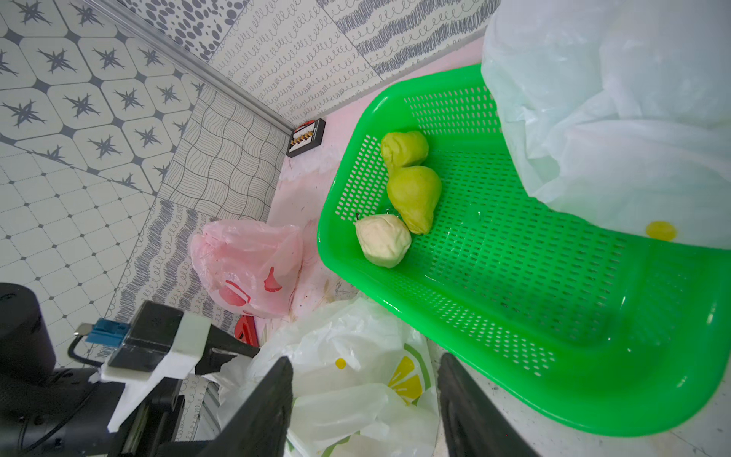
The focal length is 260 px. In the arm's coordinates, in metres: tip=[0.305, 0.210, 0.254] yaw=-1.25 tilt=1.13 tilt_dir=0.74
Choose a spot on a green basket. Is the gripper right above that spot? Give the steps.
Green basket: at (587, 315)
Where the gripper would land: (488, 374)
Gap right in the picture ≈ 0.069 m
Gap up in the picture ≈ 0.045 m
Picture right, in the arm's axes = (cos(yaw), sin(yaw)) = (cos(-1.25), sin(-1.25)) = (0.315, -0.949)
Picture up, in the arm's axes = (-sin(yaw), cos(yaw)) = (0.949, 0.315)
Move = gap right × picture right + gap up × picture up = 0.069 × (0.315, -0.949) + 0.045 × (0.949, 0.315) = (0.064, -0.051) m
New position = tip + move = (0.305, 0.210) + (0.064, -0.051) = (0.369, 0.159) m
Distance to move = √(0.064² + (-0.051)²) = 0.082 m
Lined up (within 0.02 m)? 0.082 ≥ 0.02, so no
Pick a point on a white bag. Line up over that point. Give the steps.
White bag: at (605, 75)
Where the gripper would land: (488, 374)
Gap right in the picture ≈ 0.126 m
Gap up in the picture ≈ 0.164 m
Picture right, in the arm's axes = (cos(yaw), sin(yaw)) = (cos(-1.25), sin(-1.25)) = (0.315, -0.949)
Picture up, in the arm's axes = (-sin(yaw), cos(yaw)) = (0.949, 0.315)
Move = gap right × picture right + gap up × picture up = 0.126 × (0.315, -0.949) + 0.164 × (0.949, 0.315) = (0.195, -0.068) m
New position = tip + move = (0.305, 0.210) + (0.195, -0.068) = (0.500, 0.142) m
Distance to move = √(0.195² + (-0.068)²) = 0.207 m
Lined up to begin with (within 0.02 m)? 0.207 ≥ 0.02, so no
